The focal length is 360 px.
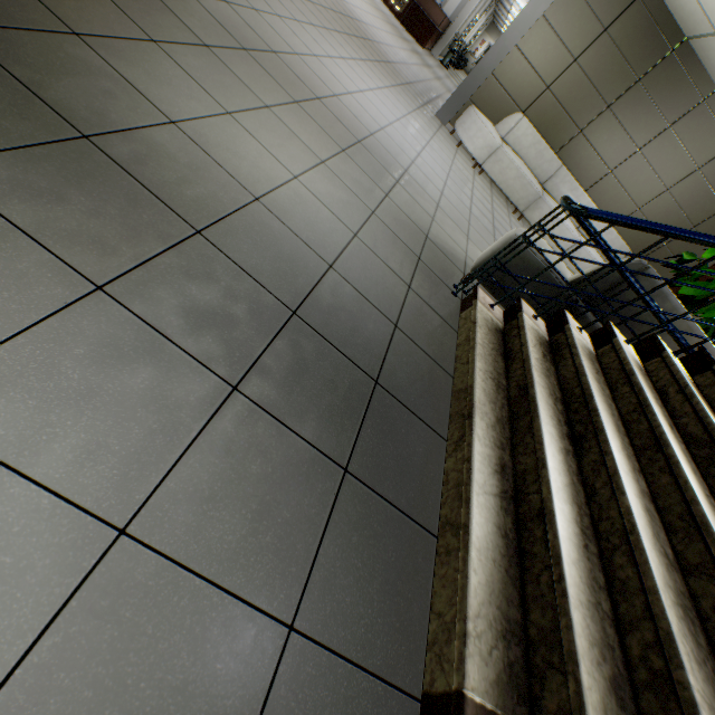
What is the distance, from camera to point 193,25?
7.82 ft

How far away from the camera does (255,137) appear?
2.15 metres

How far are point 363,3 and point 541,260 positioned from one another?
407 inches

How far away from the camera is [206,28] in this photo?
248 cm

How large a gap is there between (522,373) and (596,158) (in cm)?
712

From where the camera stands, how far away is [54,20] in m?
1.55

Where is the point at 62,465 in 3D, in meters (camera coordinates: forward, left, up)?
(0.82, 0.68, -0.25)

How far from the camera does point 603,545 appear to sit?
1.51 meters

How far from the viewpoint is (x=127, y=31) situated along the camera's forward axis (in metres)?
1.86

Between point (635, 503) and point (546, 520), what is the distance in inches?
18.8

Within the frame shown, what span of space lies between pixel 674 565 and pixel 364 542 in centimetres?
133

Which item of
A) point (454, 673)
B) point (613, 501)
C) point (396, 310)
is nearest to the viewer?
point (454, 673)

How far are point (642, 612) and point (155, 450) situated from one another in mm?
1723

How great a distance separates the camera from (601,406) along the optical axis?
2023 millimetres

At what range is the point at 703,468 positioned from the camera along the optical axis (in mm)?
1922

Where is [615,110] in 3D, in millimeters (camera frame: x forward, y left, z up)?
(6422, -4626, 4445)

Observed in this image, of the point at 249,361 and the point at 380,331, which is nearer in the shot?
the point at 249,361

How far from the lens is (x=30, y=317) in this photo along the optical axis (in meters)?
0.93

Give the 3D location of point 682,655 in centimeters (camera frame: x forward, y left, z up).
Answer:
(113, -103, -94)

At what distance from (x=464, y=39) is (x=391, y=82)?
66.3 feet

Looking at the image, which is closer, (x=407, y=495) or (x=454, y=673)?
(x=454, y=673)

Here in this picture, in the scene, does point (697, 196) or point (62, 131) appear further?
point (697, 196)

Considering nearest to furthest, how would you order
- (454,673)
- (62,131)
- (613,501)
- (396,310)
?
(454,673), (62,131), (613,501), (396,310)
